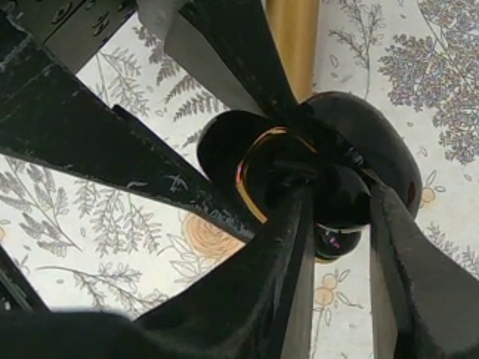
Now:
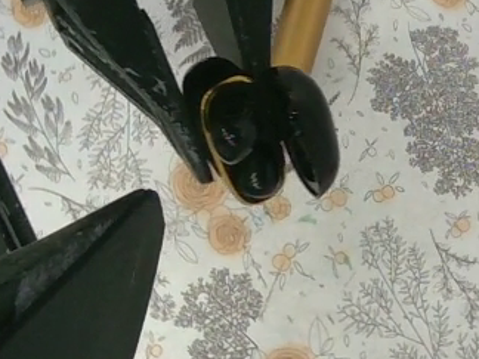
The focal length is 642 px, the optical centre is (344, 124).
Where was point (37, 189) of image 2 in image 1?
[45, 268]
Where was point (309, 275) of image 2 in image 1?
[356, 304]
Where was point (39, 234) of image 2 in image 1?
[56, 314]
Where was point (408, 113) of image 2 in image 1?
[434, 99]
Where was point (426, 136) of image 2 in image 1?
[459, 122]
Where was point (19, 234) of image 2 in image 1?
[38, 318]
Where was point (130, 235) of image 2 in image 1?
on the gripper
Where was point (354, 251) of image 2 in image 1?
hidden
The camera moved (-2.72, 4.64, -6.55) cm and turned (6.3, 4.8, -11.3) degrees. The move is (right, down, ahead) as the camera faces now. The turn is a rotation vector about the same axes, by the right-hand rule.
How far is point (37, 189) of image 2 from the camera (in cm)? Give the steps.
Match in image 1: (45, 268)
Lens distortion: small
Corrected for the turn = (45, 268) rotated by (-6.3, -4.8, 11.3) degrees = (-64, 280)
Disparity in x = -64 - 37 = -101 px
Pixels from centre = -64 - 344 = -408 px
Depth = (focal length * move right - pixels from centre * move ahead) / disparity = (642 * (-2.72) - (-408) * (-6.55)) / (-101) = (-1746.24 - 2672.4) / (-101) = -4418.64 / (-101) = 43.7 cm
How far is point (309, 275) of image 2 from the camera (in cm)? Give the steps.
Match in image 1: (356, 304)
Lens distortion: small
Corrected for the turn = (356, 304) rotated by (-6.3, -4.8, 11.3) degrees = (258, 377)
Disparity in y = 377 - 275 = 102 px
Pixels from centre = 377 - 124 = 253 px
Depth = (focal length * move down - pixels from centre * move ahead) / disparity = (642 * 4.64 - 253 * (-6.55)) / 102 = (2978.88 - (-1657.15)) / 102 = 4636.03 / 102 = 45.5 cm
